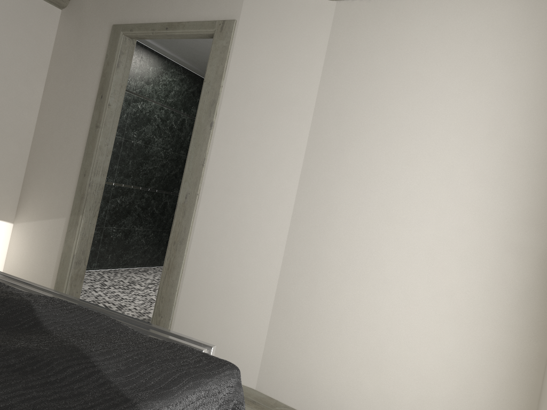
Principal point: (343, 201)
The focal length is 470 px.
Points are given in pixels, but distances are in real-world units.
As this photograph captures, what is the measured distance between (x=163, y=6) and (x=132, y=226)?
3.16 meters

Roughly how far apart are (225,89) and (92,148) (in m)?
1.54

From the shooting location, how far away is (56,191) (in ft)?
14.1

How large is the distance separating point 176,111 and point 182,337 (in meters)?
4.86

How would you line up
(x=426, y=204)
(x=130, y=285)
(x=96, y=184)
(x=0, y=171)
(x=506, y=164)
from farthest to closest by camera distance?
(x=130, y=285)
(x=0, y=171)
(x=96, y=184)
(x=426, y=204)
(x=506, y=164)

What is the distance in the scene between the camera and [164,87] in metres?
6.12

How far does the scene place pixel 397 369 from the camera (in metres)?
2.66

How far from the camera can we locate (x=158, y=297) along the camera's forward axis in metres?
3.47

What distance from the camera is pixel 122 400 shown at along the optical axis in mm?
1014

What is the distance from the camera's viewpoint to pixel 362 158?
9.66ft

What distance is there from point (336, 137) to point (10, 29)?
3.40 m

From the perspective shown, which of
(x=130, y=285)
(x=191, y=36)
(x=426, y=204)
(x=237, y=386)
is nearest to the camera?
(x=237, y=386)

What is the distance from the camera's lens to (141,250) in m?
6.28

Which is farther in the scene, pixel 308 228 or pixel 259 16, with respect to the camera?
pixel 259 16

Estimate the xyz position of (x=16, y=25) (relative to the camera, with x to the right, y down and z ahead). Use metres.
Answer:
(-3.00, -1.61, 4.28)

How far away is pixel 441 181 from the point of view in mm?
2675

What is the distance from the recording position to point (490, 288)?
2473 millimetres

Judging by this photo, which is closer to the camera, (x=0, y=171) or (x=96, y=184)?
(x=96, y=184)

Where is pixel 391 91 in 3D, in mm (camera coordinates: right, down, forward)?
(298, -688, 2903)

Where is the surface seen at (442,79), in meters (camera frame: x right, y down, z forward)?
(0.58, -0.72, 2.75)

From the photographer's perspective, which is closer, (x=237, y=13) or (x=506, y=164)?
(x=506, y=164)

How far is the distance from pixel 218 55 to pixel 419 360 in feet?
8.38

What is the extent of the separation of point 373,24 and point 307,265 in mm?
1619
